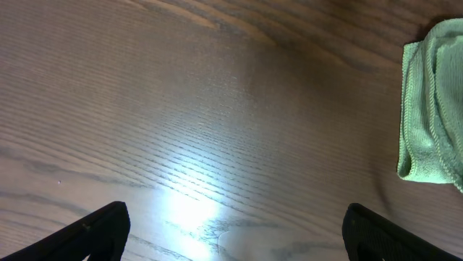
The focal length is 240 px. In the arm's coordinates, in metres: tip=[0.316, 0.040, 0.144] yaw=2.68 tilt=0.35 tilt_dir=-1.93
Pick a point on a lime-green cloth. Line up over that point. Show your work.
Lime-green cloth: at (431, 118)
Going straight down, the gripper lands at: (237, 147)
Error right in the picture ≈ 0.185 m
Error up in the picture ≈ 0.035 m
Picture right, in the arm's axes = (cos(yaw), sin(yaw)) = (cos(2.68), sin(2.68)) = (-0.895, 0.445)
Picture up, in the arm's axes = (-sin(yaw), cos(yaw)) = (-0.445, -0.895)
Move = error right × picture right + error up × picture up = 0.185 × (-0.895, 0.445) + 0.035 × (-0.445, -0.895) = (-0.181, 0.051) m
Goal = tip + move = (0.316, 0.040) + (-0.181, 0.051) = (0.135, 0.091) m
Distance to move = √((-0.181)² + 0.051²) = 0.188 m
Lined up before moving (within 0.02 m)? 0.188 ≥ 0.02, so no
